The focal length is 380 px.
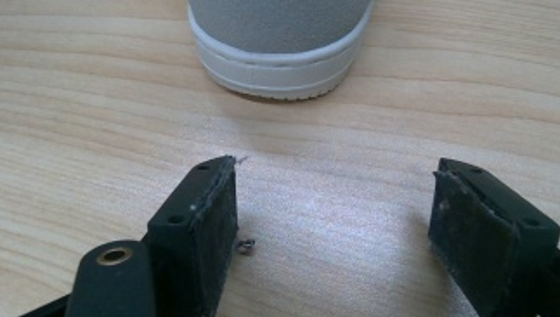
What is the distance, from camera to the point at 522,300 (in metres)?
0.064

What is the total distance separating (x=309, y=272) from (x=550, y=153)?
8.8cm

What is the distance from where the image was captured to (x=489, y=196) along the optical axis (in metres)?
0.072

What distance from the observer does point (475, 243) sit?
0.074 metres

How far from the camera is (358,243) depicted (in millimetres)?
104

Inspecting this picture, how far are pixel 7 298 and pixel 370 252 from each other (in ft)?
0.318

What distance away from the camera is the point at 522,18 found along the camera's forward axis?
15.0cm

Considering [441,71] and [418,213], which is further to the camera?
[441,71]

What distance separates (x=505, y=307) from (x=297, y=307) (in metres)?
0.049

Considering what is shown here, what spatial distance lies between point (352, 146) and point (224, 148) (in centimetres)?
4.1

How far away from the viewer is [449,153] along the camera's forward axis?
0.118 m

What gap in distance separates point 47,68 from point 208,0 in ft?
0.253

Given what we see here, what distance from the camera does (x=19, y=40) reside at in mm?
153

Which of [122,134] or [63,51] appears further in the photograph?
[63,51]

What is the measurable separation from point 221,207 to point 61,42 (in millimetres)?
114

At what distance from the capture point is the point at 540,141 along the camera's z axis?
119 millimetres

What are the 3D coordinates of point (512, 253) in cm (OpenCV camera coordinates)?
(4.1, 1.7, 6.3)

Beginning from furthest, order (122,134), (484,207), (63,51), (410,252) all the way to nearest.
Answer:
(63,51)
(122,134)
(410,252)
(484,207)

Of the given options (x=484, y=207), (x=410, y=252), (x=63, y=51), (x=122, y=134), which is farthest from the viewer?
(x=63, y=51)

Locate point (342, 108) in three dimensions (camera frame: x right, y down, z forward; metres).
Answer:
(0.022, -0.017, 0.129)

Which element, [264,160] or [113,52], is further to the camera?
[113,52]

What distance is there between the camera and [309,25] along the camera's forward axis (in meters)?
0.104

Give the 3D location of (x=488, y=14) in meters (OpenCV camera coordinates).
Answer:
(0.086, -0.059, 0.151)
